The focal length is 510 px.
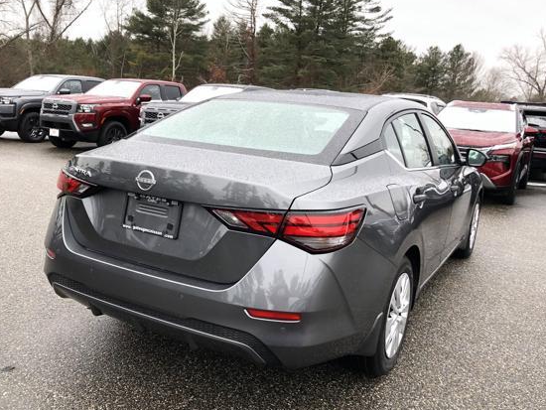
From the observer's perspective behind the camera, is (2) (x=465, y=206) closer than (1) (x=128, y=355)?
No

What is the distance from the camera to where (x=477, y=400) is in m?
2.80

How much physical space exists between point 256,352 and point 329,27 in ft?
137

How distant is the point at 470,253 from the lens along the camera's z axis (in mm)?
5543

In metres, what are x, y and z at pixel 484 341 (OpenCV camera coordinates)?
(1.45, 0.94, 3.52)

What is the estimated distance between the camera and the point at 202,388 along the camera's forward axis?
8.98ft

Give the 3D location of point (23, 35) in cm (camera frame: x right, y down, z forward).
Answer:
(-2286, -1554, 4642)

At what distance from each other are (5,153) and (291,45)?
106 feet

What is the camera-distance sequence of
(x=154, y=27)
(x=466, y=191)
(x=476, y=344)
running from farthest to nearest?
(x=154, y=27)
(x=466, y=191)
(x=476, y=344)

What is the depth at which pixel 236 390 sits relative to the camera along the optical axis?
2742mm

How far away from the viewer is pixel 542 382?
303cm

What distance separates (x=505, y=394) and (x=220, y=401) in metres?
1.59

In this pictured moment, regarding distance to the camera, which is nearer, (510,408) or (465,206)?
(510,408)

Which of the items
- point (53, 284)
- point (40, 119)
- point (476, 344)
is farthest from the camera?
point (40, 119)

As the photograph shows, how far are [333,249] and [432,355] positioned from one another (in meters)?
1.50

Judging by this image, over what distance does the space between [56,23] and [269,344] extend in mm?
53829

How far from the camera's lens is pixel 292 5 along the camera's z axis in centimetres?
4077

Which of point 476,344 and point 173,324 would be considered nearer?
point 173,324

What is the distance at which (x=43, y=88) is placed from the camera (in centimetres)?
1362

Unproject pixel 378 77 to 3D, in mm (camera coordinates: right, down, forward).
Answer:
(8476, -10191, 41213)

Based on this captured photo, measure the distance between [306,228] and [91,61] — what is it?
6174 cm

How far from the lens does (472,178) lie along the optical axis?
4903 mm

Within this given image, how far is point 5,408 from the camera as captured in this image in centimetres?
246
